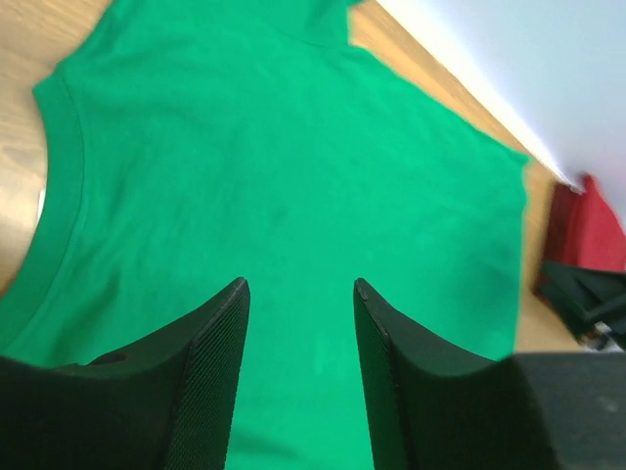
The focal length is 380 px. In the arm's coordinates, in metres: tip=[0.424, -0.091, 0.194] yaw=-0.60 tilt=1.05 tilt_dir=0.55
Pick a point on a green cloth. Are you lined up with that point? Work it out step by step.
Green cloth: at (229, 142)
Going straight down, the gripper lands at: (177, 272)
Offset right in the image: about 0.040 m
Offset up in the image: about 0.105 m
Image right, in the arm's axes = (cos(yaw), sin(yaw)) = (cos(-0.60), sin(-0.60)) = (0.825, -0.565)
Image up, in the arm's axes = (-sin(yaw), cos(yaw)) = (0.565, 0.825)
Move = offset right * image right + offset up * image up = 0.040 * (0.825, -0.565) + 0.105 * (0.565, 0.825) = (0.092, 0.064) m
Goal = tip + move = (0.424, -0.091) + (0.092, 0.064) = (0.516, -0.027) m
Distance to move = sqrt(0.092^2 + 0.064^2) = 0.112 m
Lined up (within 0.02 m)? 0.112 >= 0.02, so no
